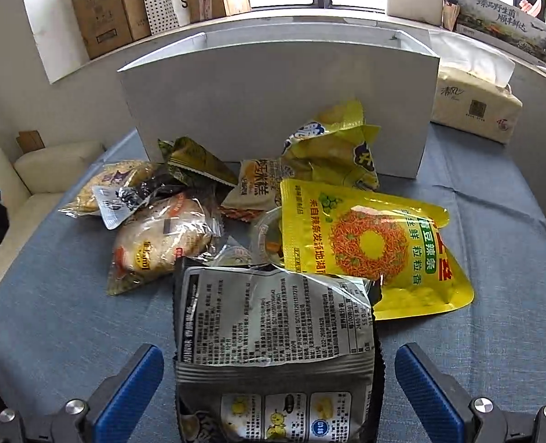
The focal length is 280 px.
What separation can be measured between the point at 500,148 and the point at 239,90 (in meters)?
0.349

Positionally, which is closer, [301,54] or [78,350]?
[78,350]

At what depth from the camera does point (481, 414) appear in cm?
5.0

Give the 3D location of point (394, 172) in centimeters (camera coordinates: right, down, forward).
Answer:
(11.1, -4.9, 24.1)

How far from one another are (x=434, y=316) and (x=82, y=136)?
1009mm

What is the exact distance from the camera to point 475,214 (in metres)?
0.203

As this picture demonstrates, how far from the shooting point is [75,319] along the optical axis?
168mm

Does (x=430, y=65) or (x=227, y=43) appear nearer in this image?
(x=430, y=65)

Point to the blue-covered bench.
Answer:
[509, 361]

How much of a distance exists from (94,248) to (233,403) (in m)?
0.201

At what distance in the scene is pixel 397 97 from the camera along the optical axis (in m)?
0.192

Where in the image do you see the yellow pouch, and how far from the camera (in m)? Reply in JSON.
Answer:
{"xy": [372, 251], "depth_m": 0.152}

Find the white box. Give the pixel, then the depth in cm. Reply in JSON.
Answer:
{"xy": [281, 102], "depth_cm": 22.1}

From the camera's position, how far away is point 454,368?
0.394ft

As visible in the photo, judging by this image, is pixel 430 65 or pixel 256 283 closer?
pixel 256 283

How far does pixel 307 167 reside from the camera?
0.596ft

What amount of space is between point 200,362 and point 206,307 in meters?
0.022

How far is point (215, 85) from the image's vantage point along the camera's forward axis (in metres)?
0.221

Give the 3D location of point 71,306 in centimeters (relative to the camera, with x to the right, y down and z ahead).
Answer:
(-16.4, 6.1, 17.7)

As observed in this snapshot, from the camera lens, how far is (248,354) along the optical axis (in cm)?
9.6
